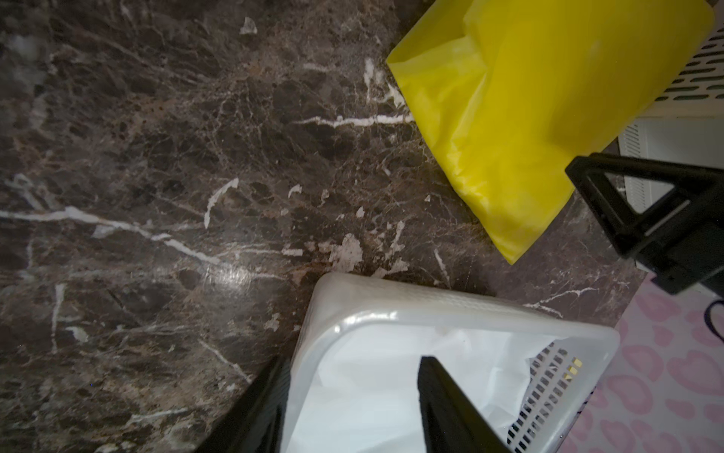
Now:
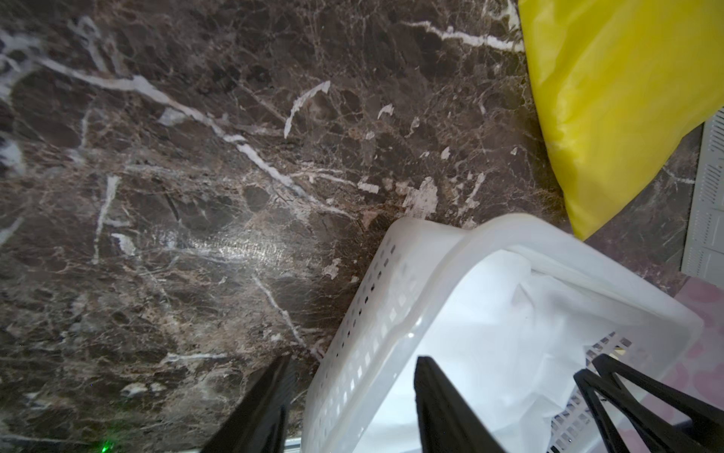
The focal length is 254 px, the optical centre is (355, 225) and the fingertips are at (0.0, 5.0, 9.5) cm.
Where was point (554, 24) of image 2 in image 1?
[430, 102]
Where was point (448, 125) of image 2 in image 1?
[357, 190]
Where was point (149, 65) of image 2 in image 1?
[77, 197]
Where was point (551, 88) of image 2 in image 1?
[440, 150]
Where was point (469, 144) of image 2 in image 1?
[382, 200]
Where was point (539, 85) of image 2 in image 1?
[432, 147]
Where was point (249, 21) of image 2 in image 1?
[156, 149]
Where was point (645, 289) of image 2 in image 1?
[543, 323]
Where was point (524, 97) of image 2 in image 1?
[425, 154]
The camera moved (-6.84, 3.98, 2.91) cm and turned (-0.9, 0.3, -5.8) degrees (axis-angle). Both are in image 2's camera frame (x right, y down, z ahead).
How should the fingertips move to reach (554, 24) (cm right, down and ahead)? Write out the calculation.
Same point in image 1: (430, 102)
Lens distortion: small
With the camera's turn undone = (430, 102) rotated by (0.9, -0.3, 5.8) degrees = (441, 105)
Shift in x = 441 - 554 = -113 px
Pixels from centre = 441 - 355 = 86 px
Depth = (focal length * move right - pixels from centre * move ahead) / shift = (254 * (-6.84) - 86 * 2.91) / (-113) = (-1737.36 - 250.26) / (-113) = -1987.62 / (-113) = 17.6 cm
Right of the camera ~ 13.9 cm
Down from the camera ~ -13.1 cm
Offset = (right, down, depth) - fingertips = (13.9, -13.1, 17.6) - (0.0, 5.0, 9.5) = (13.9, -18.1, 8.1) cm
Would the fingertips close on that exact spot? no
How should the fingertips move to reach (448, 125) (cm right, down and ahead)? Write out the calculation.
Same point in image 1: (357, 190)
Lens distortion: small
With the camera's turn undone = (357, 190) rotated by (0.9, -0.3, 5.8) degrees = (359, 186)
Shift in x = 359 - 448 = -89 px
Pixels from centre = 359 - 355 = 4 px
Depth = (focal length * move right - pixels from centre * move ahead) / shift = (254 * (-6.84) - 4 * 2.91) / (-89) = (-1737.36 - 11.64) / (-89) = -1749 / (-89) = 19.7 cm
Right of the camera ~ 7.3 cm
Down from the camera ~ -7.2 cm
Offset = (right, down, depth) - fingertips = (7.3, -7.2, 19.7) - (0.0, 5.0, 9.5) = (7.3, -12.2, 10.2) cm
Would the fingertips close on that exact spot? no
